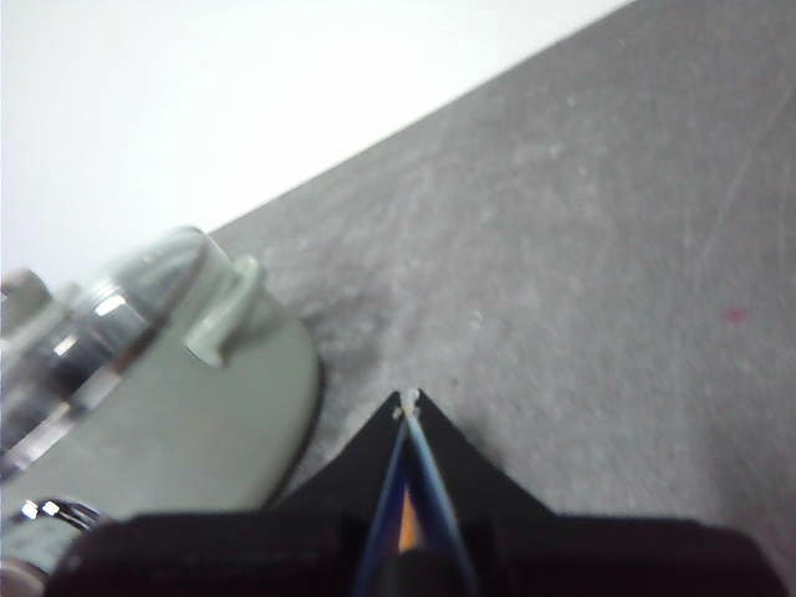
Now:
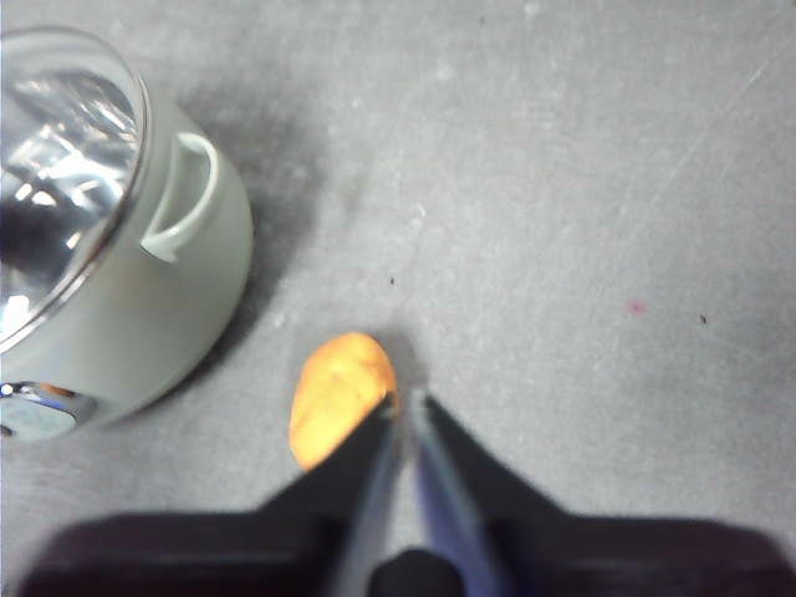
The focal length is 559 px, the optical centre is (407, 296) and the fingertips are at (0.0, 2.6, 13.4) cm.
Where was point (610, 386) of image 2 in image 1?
[733, 405]
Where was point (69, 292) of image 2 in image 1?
[101, 394]
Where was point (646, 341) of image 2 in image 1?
[761, 344]
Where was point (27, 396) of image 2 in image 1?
[75, 518]
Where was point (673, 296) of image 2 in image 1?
[777, 288]
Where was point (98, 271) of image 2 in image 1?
[137, 369]
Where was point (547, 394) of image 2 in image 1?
[653, 439]
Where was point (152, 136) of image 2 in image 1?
[205, 264]
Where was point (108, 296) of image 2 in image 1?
[151, 390]
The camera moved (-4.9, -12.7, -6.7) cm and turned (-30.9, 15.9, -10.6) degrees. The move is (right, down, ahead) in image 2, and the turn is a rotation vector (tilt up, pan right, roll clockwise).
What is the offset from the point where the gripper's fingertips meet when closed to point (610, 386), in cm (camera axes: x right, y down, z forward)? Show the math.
Match in image 1: (733, 405)
Lens distortion: small
With the camera's turn undone = (733, 405) rotated by (30.9, -15.9, 10.6) degrees = (557, 140)
Parallax in y = 140 − 386 = -246 px
Pixels from centre = 140 − 296 = -156 px
Depth = (focal length × move down − pixels from centre × move ahead) / parallax = (559 × (-12.7) − (-156) × (-6.7)) / (-246) = (-7099.3 − 1045.2) / (-246) = -8144.5 / (-246) = 33.1 cm
Right of the camera = (x − centre x) × depth / focal length = (610 − 407) × 33.1 / 559 = 12.0 cm
Down from the camera = (y − centre y) × depth / focal length = (386 − 296) × 33.1 / 559 = 5.3 cm
Offset = (right, down, depth) − fingertips = (12.0, 5.3, 33.1) − (0.0, 2.6, 13.4) = (12.0, 2.7, 19.7) cm
Is that point where the fingertips would close? no
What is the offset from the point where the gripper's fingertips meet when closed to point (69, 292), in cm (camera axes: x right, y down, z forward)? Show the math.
Match in image 1: (101, 394)
Lens distortion: small
With the camera's turn undone = (101, 394) rotated by (30.9, -15.9, 10.6) degrees = (-178, -34)
Parallax in y = -34 − 292 = -326 px
Pixels from centre = -34 − 296 = -330 px
Depth = (focal length × move down − pixels from centre × move ahead) / parallax = (559 × (-12.7) − (-330) × (-6.7)) / (-326) = (-7099.3 − 2211) / (-326) = -9310.3 / (-326) = 28.6 cm
Right of the camera = (x − centre x) × depth / focal length = (69 − 407) × 28.6 / 559 = -17.3 cm
Down from the camera = (y − centre y) × depth / focal length = (292 − 296) × 28.6 / 559 = -0.2 cm
Offset = (right, down, depth) − fingertips = (-17.3, -0.2, 28.6) − (0.0, 2.6, 13.4) = (-17.3, -2.8, 15.2) cm
Is that point where the fingertips would close? no
